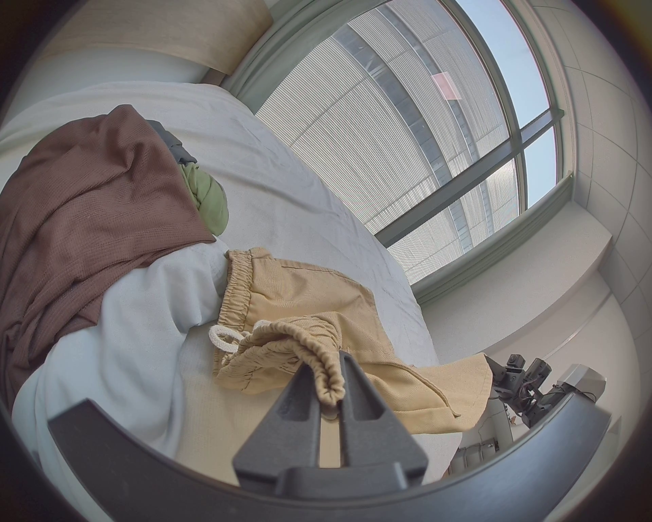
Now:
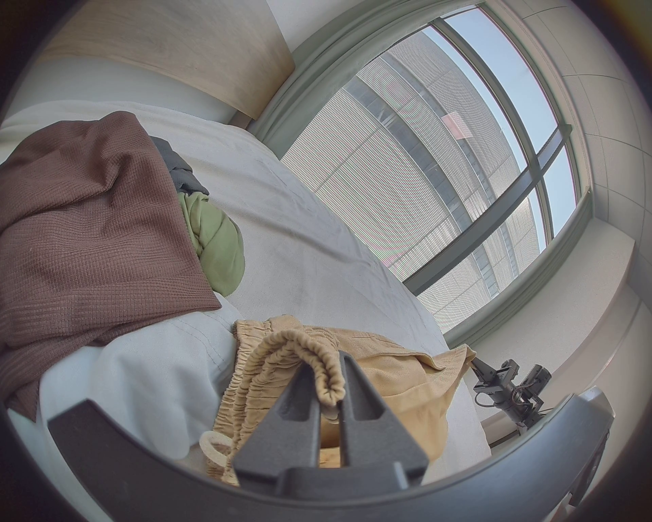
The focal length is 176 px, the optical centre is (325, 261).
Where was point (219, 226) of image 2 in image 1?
[209, 187]
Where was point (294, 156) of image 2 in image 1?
[271, 107]
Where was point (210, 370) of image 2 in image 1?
[212, 275]
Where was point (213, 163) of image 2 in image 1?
[193, 130]
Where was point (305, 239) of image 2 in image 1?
[277, 192]
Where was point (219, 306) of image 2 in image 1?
[215, 240]
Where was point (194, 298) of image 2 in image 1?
[199, 235]
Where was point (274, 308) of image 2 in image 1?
[252, 245]
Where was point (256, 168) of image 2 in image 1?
[231, 128]
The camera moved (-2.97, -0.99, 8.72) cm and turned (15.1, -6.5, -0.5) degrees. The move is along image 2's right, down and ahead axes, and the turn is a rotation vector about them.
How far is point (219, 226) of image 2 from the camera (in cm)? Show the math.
Same point in image 1: (209, 187)
Lens distortion: too large to triangulate
Depth ≈ 16.8 cm
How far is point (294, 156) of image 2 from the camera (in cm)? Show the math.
Same point in image 1: (271, 107)
Lens distortion: too large to triangulate
Depth ≈ 98.2 cm
